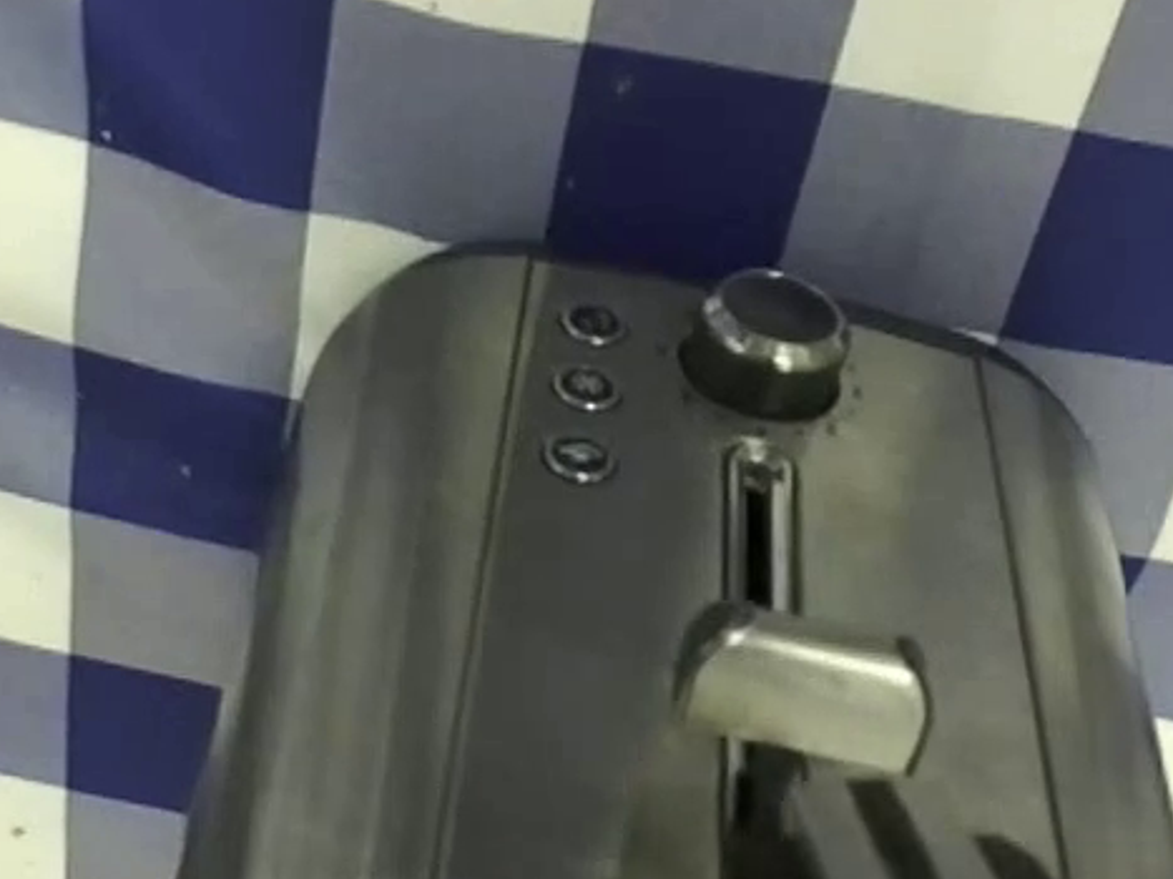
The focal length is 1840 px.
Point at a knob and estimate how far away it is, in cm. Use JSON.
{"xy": [772, 335], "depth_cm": 29.1}
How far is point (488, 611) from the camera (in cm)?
25.8
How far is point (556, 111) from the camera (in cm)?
32.8
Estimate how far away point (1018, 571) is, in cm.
28.1
